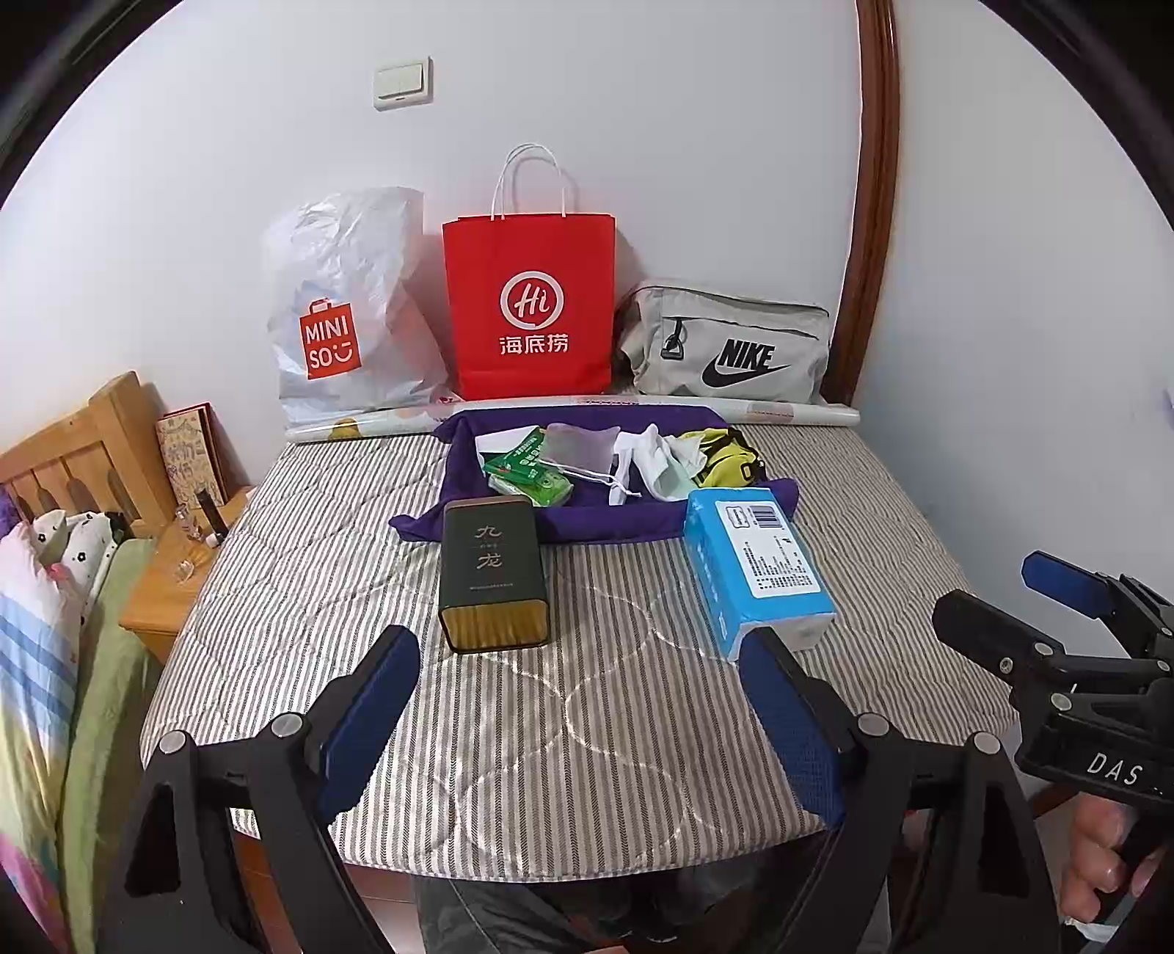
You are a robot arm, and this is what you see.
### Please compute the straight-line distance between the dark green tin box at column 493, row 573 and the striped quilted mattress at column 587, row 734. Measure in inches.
5.4

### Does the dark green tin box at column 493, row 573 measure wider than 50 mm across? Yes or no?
yes

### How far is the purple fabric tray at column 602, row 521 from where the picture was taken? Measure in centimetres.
42.6

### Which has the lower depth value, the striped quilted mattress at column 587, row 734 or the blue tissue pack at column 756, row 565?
striped quilted mattress

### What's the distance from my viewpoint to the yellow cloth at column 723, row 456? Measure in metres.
0.477

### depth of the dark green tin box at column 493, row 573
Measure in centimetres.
32.6

